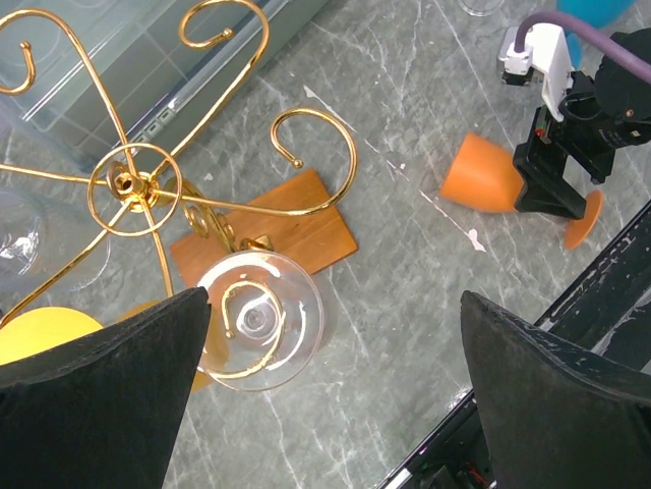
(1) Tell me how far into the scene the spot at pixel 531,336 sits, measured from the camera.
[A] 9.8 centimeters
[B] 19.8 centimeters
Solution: A
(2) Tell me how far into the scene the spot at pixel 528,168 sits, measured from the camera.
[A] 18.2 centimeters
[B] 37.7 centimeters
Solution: B
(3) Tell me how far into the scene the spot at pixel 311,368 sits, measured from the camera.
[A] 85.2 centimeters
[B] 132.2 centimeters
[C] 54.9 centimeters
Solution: C
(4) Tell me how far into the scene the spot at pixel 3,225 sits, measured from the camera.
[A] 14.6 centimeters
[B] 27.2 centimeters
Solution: B
